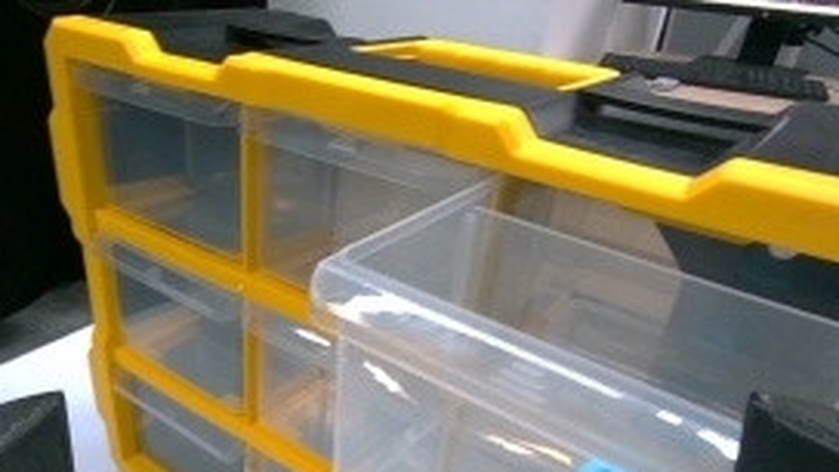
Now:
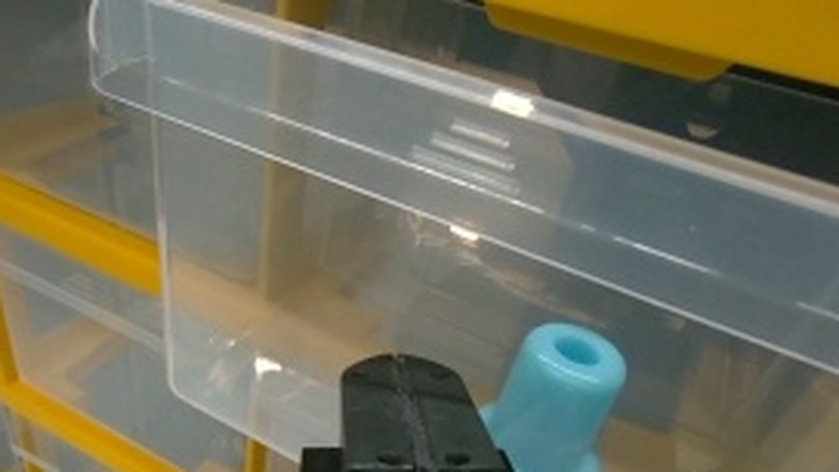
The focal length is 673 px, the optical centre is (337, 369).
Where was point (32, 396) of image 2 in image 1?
[267, 433]
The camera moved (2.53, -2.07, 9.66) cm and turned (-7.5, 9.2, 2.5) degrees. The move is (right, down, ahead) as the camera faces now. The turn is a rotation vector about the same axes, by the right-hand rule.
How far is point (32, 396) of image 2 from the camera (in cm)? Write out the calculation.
Same point in image 1: (267, 433)
Lens distortion: small
Corrected for the turn = (267, 433) rotated by (7.5, -9.2, -2.5) degrees = (156, 351)
Parallax in x = 156 - 32 = 124 px
Pixels from centre = 156 - 337 = -181 px
Depth = (focal length * move right - pixels from centre * move ahead) / parallax = (673 * 2.53 - (-181) * 9.66) / 124 = (1702.69 - (-1748.46)) / 124 = 3451.15 / 124 = 27.8 cm
